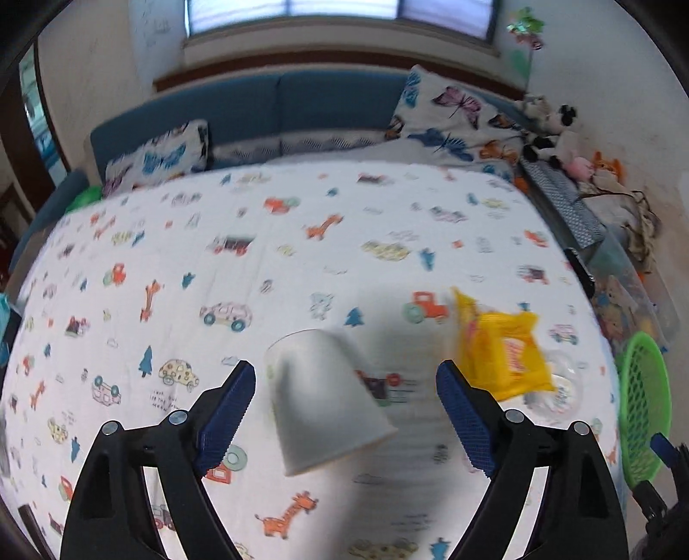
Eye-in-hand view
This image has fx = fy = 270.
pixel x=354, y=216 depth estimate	30.7 cm
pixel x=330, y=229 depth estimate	29.3 cm
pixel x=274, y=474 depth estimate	15.8 cm
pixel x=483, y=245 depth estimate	29.7 cm
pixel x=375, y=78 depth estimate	77.4 cm
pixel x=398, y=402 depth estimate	19.4 cm
